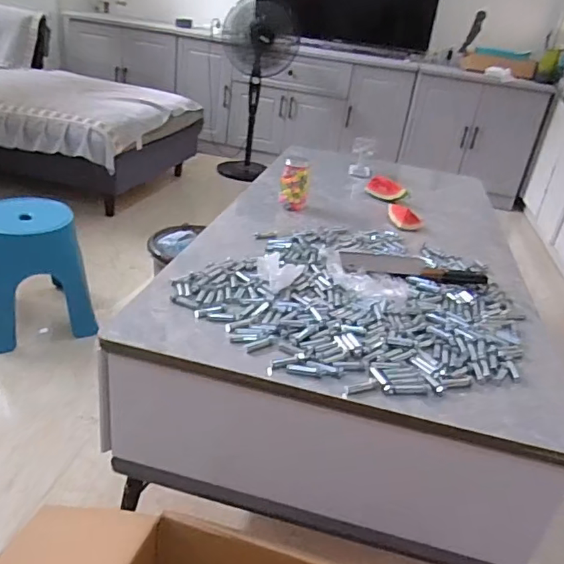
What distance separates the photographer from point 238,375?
2.413 ft

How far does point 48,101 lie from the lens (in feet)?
7.338

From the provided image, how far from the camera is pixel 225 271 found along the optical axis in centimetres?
96.9

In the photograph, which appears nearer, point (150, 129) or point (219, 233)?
point (219, 233)

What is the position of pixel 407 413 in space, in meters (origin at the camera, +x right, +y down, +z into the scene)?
(0.168, 0.175, 0.700)

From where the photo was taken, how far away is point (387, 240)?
120.6 cm

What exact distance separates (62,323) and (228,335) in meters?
0.925

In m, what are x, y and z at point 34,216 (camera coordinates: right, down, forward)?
(-0.687, -0.182, 1.455)

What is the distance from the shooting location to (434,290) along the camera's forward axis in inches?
39.47

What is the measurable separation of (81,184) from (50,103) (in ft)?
1.200

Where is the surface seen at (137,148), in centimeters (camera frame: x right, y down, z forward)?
(-62.1, -57.2, 225.2)

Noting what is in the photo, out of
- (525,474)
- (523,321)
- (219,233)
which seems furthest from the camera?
(219,233)

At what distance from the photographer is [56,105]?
86.93 inches

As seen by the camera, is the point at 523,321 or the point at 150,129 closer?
the point at 523,321

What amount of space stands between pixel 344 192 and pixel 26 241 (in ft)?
3.348

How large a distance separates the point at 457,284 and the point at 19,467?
0.993 metres

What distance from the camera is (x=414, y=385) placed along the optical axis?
0.735m

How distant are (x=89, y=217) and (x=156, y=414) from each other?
5.861 ft

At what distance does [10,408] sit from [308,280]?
0.850 m

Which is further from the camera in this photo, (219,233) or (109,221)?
(109,221)

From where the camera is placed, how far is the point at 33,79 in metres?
2.456

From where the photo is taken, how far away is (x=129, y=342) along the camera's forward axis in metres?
0.741

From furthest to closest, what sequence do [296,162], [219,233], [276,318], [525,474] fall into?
[296,162]
[219,233]
[276,318]
[525,474]
